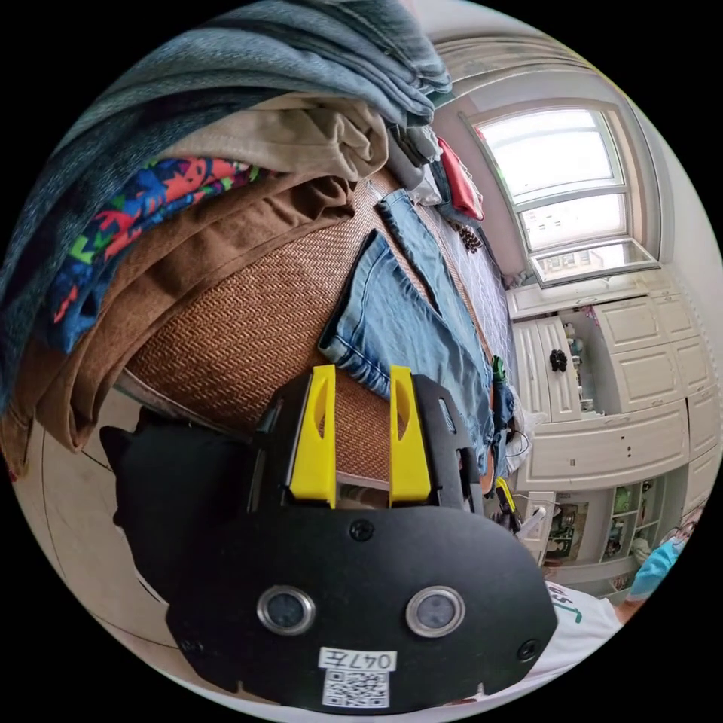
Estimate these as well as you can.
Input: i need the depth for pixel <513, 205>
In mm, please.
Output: about 1800 mm
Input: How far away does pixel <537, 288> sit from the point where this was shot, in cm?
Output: about 223.8 cm
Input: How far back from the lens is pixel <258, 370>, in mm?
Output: about 187 mm
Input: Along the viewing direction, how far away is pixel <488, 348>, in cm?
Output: about 123.6 cm
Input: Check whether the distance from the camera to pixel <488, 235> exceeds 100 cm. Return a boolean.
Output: true
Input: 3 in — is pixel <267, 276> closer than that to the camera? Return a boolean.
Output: false
